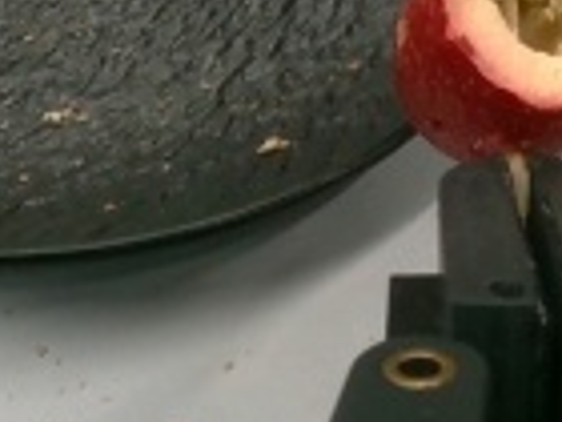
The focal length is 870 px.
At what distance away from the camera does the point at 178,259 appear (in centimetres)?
20.1

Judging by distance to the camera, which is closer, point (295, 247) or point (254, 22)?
point (295, 247)

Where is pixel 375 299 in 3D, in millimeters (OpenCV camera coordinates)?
(21, 19, 190)

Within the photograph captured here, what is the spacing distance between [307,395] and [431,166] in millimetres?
69

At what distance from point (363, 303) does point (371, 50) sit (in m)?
0.07

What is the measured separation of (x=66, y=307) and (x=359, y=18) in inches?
4.17

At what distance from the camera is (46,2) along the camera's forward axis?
0.25 metres

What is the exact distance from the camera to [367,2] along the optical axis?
0.24 m

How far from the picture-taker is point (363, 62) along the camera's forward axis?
219 millimetres

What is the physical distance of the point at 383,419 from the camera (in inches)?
2.51

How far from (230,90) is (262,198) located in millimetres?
49

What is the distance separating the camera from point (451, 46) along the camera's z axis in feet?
0.28

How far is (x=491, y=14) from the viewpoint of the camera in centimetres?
8.5

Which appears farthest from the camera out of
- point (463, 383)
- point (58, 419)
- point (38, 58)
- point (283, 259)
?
point (38, 58)

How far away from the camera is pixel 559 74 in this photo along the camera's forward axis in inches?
3.31

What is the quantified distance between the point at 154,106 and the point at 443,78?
0.14 m

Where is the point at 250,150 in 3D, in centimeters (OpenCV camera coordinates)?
(-0.6, -1.4, 20.0)

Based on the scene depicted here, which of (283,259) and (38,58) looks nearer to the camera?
(283,259)

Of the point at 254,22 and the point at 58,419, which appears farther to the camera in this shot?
the point at 254,22

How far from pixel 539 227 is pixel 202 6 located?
0.588ft

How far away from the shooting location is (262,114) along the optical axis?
0.21 meters

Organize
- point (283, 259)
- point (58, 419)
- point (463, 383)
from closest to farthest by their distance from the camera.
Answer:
1. point (463, 383)
2. point (58, 419)
3. point (283, 259)

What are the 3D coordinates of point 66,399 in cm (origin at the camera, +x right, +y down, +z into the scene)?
(-4.0, 3.6, 18.0)
